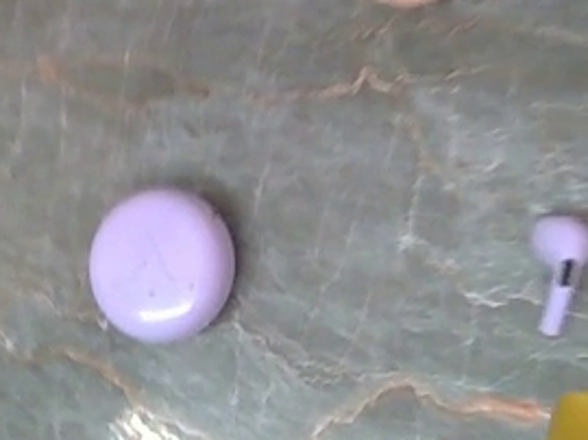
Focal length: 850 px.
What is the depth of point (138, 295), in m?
0.269
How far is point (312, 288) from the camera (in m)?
0.267
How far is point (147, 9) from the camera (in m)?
0.313
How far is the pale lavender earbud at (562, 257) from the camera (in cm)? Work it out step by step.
True size ≈ 2.9 cm
Opposite edges: (562, 216), (562, 323)
Size in the image = 323 - 216 = 107 px
Distance = focal length · true size / size in the image = 850 · 2.9 / 107 = 23.0 cm
